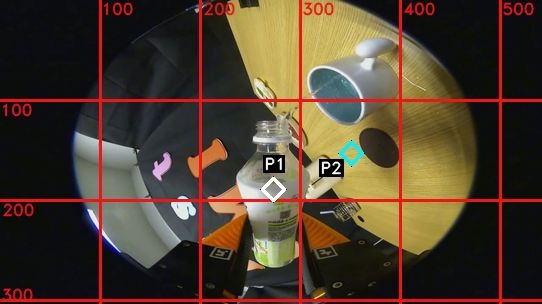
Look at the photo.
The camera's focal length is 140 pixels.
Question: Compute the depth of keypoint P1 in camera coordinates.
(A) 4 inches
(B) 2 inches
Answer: (A)

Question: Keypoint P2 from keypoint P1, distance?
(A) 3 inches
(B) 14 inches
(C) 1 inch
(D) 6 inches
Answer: (B)

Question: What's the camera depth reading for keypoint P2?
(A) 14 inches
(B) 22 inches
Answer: (A)

